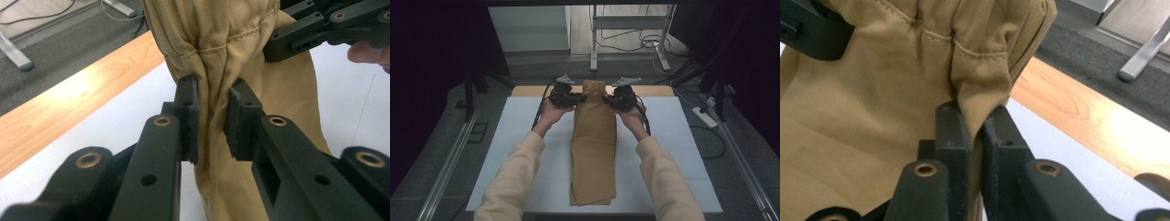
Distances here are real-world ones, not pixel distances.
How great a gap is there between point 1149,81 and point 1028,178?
1.391 metres

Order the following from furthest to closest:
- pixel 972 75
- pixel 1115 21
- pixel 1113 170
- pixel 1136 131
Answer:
pixel 1115 21
pixel 1136 131
pixel 1113 170
pixel 972 75

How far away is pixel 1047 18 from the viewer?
0.101 meters

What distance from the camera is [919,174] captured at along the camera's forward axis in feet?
0.219

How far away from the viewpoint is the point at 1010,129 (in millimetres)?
86

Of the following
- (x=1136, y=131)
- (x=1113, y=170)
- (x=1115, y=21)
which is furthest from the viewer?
(x=1115, y=21)

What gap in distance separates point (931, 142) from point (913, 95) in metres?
0.024

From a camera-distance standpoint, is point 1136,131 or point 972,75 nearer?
point 972,75

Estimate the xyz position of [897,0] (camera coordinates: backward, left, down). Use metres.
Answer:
(-0.091, 0.025, -0.036)

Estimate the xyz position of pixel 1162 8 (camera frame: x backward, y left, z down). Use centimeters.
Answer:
(-159.4, -97.0, -53.2)

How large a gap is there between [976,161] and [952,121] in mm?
14

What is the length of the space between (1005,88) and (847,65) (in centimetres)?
6.3

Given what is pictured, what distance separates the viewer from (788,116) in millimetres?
114

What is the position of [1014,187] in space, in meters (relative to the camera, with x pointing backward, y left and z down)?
(-0.079, -0.010, 0.021)

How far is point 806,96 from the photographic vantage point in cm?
11.5

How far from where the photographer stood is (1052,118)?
0.332 metres

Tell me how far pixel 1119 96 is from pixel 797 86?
1.246 meters

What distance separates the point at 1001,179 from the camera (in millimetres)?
79

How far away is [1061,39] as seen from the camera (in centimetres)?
136.2

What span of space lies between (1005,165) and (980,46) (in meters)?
0.039

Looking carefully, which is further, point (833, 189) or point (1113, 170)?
point (1113, 170)

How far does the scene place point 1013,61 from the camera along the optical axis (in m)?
0.104

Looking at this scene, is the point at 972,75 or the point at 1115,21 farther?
the point at 1115,21
